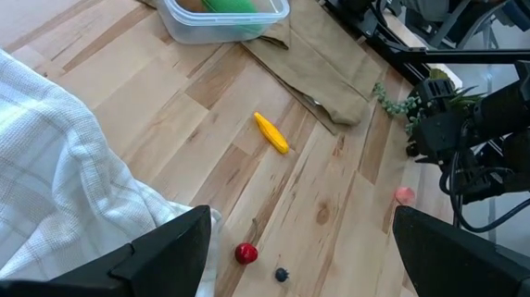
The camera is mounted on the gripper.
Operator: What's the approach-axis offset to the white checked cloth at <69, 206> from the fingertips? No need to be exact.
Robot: 11 cm
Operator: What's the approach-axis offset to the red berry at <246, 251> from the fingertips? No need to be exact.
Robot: 17 cm
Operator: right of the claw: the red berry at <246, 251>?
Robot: no
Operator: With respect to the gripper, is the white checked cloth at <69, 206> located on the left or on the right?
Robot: left
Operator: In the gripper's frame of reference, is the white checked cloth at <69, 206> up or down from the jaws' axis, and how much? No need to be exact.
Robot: 5 cm down
